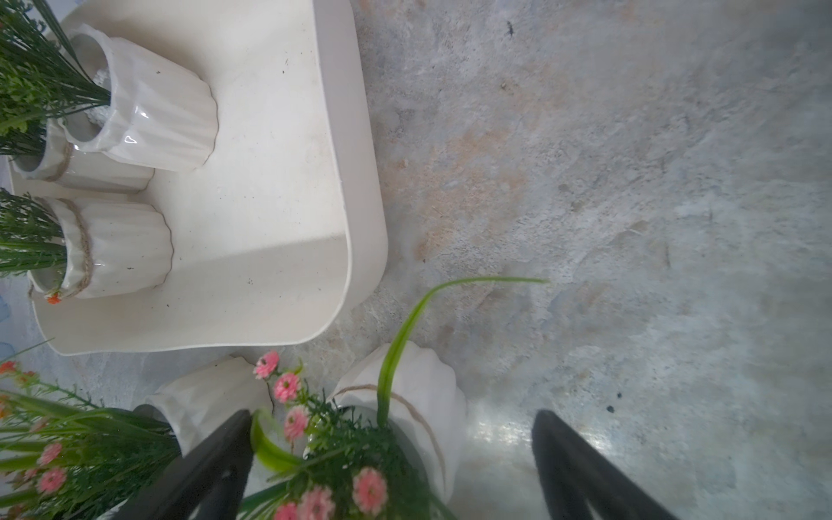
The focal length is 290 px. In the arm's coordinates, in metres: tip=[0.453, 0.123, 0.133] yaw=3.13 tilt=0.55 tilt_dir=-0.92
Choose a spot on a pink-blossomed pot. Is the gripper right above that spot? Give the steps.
Pink-blossomed pot: at (426, 398)
Where the gripper would land: (460, 328)
Error right in the image ≈ -0.011 m
Error up in the image ≈ -0.025 m
Image right, in the arm's axes = (cos(yaw), sin(yaw)) = (cos(3.13), sin(3.13)) = (-1.000, 0.012)
Image up, in the arm's axes = (-sin(yaw), cos(yaw)) = (-0.012, -1.000)
Move = error right * image right + error up * image up = -0.011 * (-1.000, 0.012) + (-0.025) * (-0.012, -1.000) = (0.011, 0.025) m
Goal = tip + move = (0.453, 0.123) + (0.011, 0.025) = (0.464, 0.148) m
Distance to move = sqrt(0.011^2 + 0.025^2) = 0.027 m
Lined up (within 0.02 m)? 0.027 >= 0.02, so no
